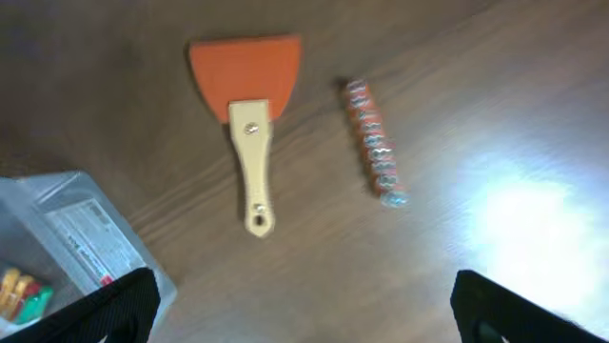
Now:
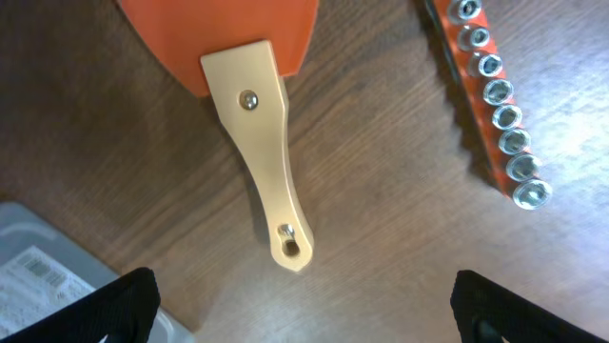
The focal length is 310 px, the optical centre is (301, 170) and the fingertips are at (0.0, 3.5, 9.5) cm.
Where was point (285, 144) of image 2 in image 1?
[267, 156]
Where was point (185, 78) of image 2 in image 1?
[217, 112]
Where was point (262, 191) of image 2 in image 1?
[247, 182]
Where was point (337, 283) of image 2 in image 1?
[284, 254]
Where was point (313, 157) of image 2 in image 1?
[280, 167]
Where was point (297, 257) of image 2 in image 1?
[261, 226]
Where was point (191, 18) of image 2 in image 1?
[229, 83]
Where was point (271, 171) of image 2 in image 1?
[256, 171]
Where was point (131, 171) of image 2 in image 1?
[166, 163]
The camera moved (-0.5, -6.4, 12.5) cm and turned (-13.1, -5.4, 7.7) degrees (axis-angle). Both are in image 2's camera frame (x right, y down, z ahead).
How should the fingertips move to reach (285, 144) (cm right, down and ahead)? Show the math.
Match in image 1: (267, 156)
Lens distortion: small
Without the rotation = (267, 156) rotated by (13.1, 5.4, -7.7) degrees = (289, 86)
Parallax in y = 86 - 144 = -58 px
Pixels from centre = 86 - 170 = -84 px
Depth = (focal length * move down - pixels from centre * move ahead) / parallax = (310 * (-6.4) - (-84) * 12.5) / (-58) = (-1984 - (-1050)) / (-58) = -934 / (-58) = 16.1 cm
Right of the camera = (x - centre x) * depth / focal length = (285 - 301) * 16.1 / 310 = -0.8 cm
Down from the camera = (y - centre y) * depth / focal length = (144 - 170) * 16.1 / 310 = -1.4 cm
Offset = (right, down, depth) - fingertips = (-0.8, -1.4, 16.1) - (0.0, 3.5, 9.5) = (-0.8, -4.9, 6.6) cm
Between the fingers? no
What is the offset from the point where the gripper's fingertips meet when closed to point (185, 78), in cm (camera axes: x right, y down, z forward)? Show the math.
Match in image 1: (217, 112)
Lens distortion: small
Without the rotation = (217, 112) rotated by (13.1, 5.4, -7.7) degrees = (231, 47)
Parallax in x = 231 - 185 = 46 px
Pixels from centre = 231 - 301 = -70 px
Depth = (focal length * move right - pixels from centre * move ahead) / parallax = (310 * (-0.5) - (-70) * 12.5) / 46 = (-155 - (-875)) / 46 = 720 / 46 = 15.7 cm
Right of the camera = (x - centre x) * depth / focal length = (185 - 301) * 15.7 / 310 = -5.9 cm
Down from the camera = (y - centre y) * depth / focal length = (78 - 170) * 15.7 / 310 = -4.7 cm
Offset = (right, down, depth) - fingertips = (-5.9, -4.7, 15.7) - (0.0, 3.5, 9.5) = (-5.9, -8.2, 6.2) cm
Between the fingers? no
